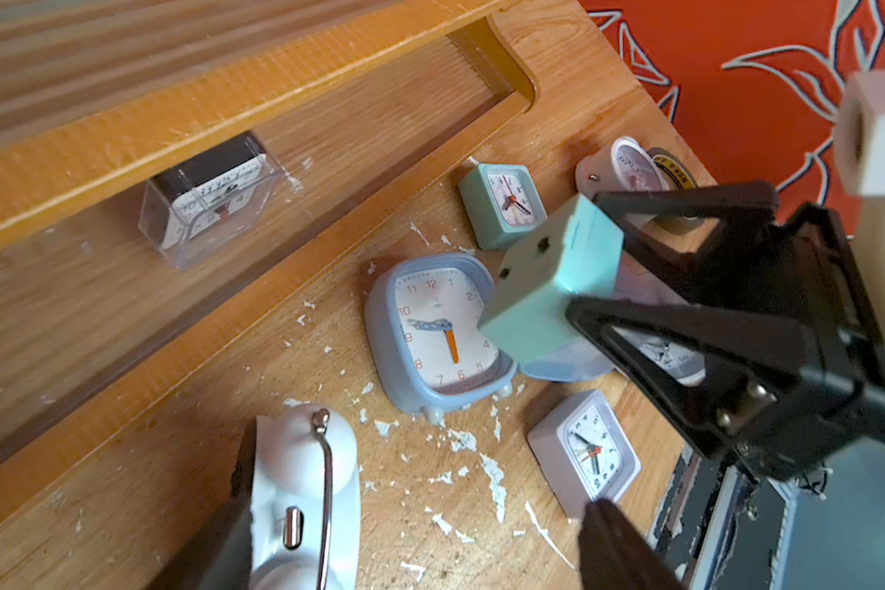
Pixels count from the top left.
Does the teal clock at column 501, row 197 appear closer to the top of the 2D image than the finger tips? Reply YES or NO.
YES

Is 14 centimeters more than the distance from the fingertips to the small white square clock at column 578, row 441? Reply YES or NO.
NO

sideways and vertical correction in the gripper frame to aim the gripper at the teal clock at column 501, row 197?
right by 7.5 centimeters / down by 8.0 centimeters

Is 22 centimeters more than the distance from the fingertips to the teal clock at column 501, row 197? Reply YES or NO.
NO

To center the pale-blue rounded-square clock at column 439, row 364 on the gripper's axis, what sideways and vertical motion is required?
right by 1.9 centimeters / down by 12.9 centimeters

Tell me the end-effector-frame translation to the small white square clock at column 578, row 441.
right by 11.6 centimeters / down by 19.3 centimeters / forward by 19.3 centimeters

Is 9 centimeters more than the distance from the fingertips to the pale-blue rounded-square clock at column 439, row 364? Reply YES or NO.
NO

